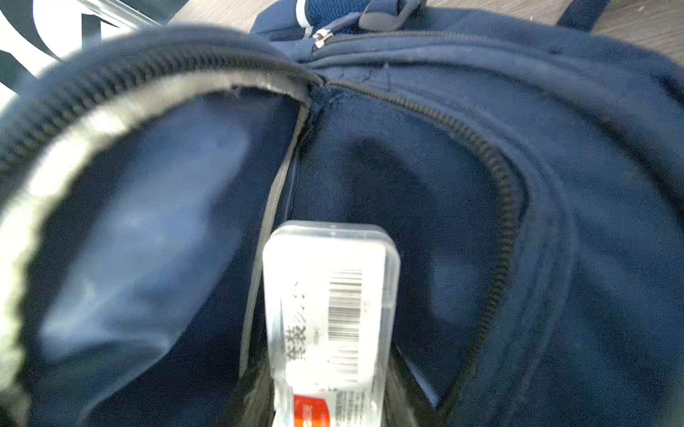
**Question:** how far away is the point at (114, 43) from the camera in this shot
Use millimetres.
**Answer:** About 47 millimeters from the camera.

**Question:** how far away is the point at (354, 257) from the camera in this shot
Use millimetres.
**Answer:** About 72 millimeters from the camera.

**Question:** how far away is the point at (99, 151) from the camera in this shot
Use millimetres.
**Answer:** About 47 millimeters from the camera.

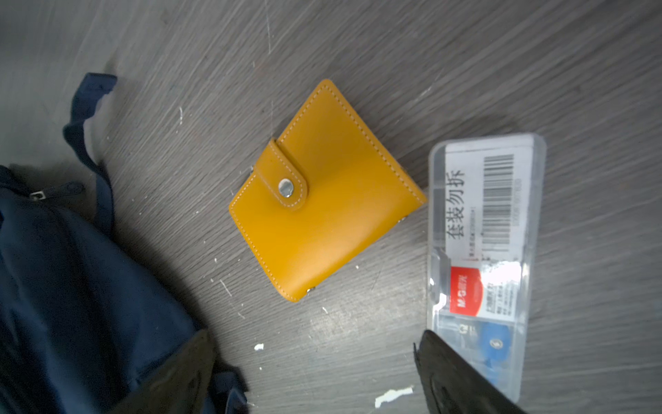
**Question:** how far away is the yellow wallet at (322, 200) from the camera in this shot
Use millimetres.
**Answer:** About 129 millimeters from the camera.

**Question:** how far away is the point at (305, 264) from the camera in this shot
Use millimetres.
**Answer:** About 142 millimeters from the camera.

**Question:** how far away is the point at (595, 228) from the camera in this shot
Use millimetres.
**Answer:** About 101 millimeters from the camera.

